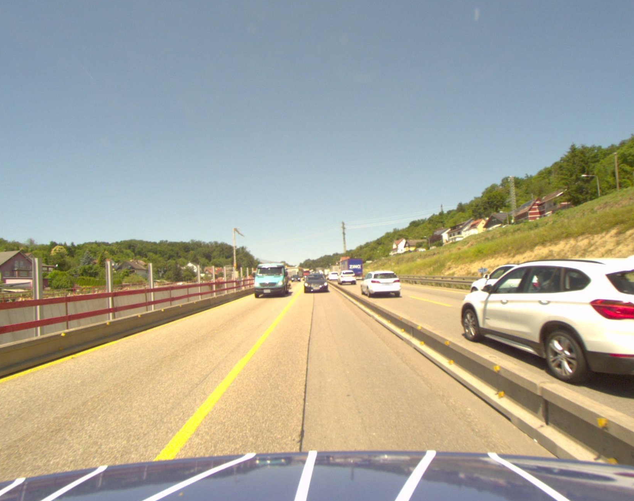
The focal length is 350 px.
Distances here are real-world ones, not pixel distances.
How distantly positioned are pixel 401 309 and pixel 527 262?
16675 mm

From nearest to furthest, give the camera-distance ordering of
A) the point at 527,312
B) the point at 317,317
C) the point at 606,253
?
the point at 527,312
the point at 317,317
the point at 606,253

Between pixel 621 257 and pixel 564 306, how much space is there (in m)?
17.8

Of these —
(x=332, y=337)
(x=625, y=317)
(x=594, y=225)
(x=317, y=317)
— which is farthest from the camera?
(x=594, y=225)

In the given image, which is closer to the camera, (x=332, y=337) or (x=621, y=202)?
(x=332, y=337)

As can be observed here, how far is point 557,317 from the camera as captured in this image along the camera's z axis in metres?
4.52

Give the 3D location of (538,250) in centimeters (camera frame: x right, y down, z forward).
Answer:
(1662, 3, 2651)

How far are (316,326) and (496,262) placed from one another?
25.5 metres

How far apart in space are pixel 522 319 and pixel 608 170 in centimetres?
8106

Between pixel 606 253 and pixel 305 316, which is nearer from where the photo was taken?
pixel 305 316

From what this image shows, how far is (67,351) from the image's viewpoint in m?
7.06

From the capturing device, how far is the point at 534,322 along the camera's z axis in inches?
193

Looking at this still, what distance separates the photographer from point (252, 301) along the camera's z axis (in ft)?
68.3

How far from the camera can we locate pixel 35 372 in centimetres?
609

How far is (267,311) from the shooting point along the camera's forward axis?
1503cm

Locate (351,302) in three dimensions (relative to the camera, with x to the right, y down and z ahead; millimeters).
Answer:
(1689, 2575, 17211)

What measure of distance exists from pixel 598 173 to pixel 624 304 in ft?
267

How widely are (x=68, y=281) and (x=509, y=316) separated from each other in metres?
89.0

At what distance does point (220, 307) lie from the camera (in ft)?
58.0

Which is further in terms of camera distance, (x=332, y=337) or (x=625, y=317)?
(x=332, y=337)

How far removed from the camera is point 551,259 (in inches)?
927

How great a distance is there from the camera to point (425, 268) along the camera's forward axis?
158 feet

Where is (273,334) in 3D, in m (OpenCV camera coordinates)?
(-1.19, 2.31, 9.44)
